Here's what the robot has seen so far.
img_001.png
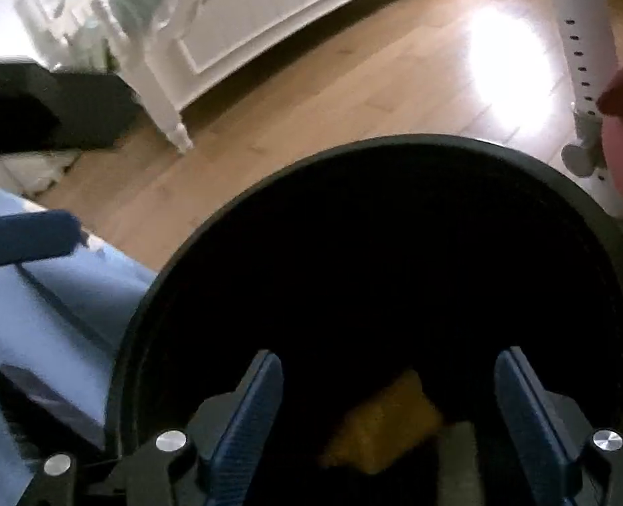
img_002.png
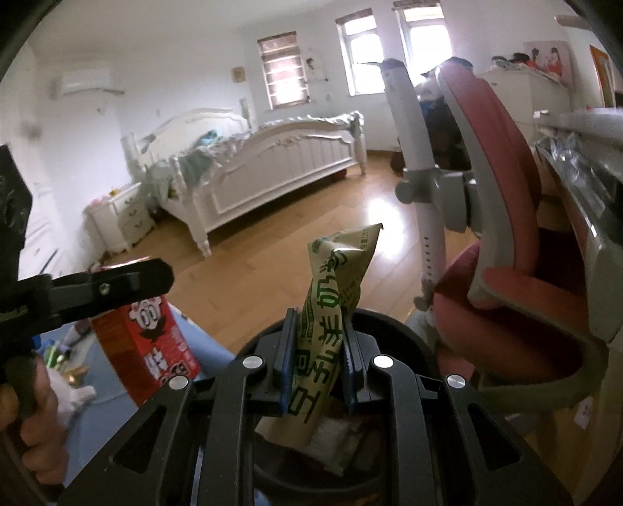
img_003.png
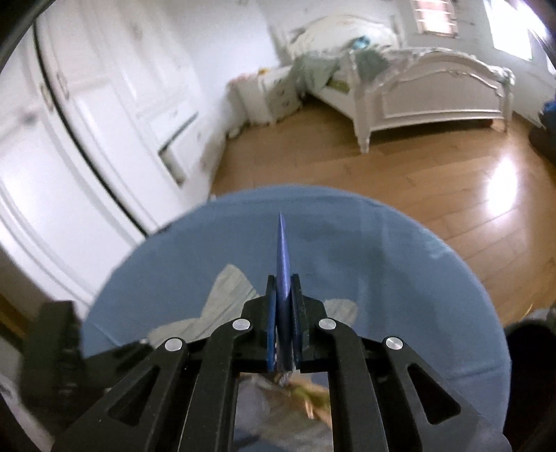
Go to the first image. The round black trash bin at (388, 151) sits 0.27 meters from the camera.
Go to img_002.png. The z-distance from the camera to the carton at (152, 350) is 0.10 meters.
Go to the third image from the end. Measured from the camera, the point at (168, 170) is 1.51 meters away.
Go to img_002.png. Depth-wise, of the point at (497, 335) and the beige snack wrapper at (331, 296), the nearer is the beige snack wrapper at (331, 296).
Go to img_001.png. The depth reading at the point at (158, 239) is 1.21 meters.
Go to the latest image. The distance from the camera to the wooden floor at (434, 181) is 0.97 meters.
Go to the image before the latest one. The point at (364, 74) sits 2.73 meters from the camera.
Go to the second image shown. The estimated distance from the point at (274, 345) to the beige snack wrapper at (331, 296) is 0.03 meters.
